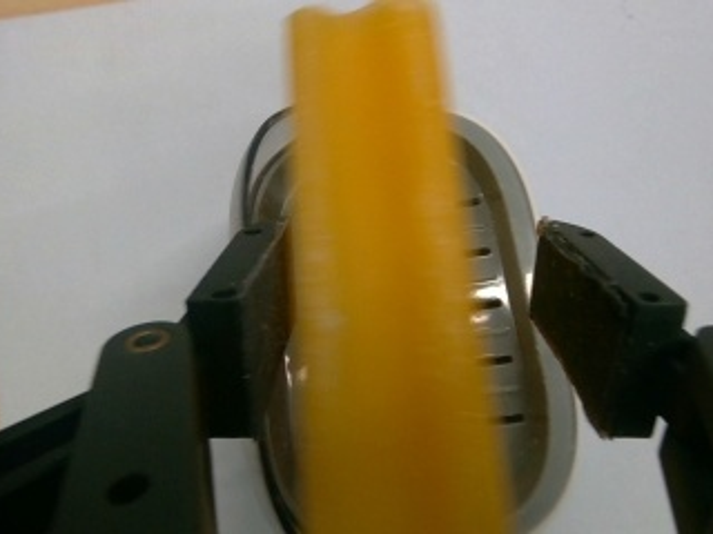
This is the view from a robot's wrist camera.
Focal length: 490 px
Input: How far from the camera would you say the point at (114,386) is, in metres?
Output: 0.068 metres
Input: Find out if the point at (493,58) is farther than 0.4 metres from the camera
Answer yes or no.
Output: No
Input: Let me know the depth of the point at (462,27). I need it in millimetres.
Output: 215 millimetres
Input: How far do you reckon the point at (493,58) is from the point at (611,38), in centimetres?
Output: 6.0 centimetres
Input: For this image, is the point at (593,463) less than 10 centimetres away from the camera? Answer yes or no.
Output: No
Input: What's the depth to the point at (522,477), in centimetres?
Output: 12.0 centimetres
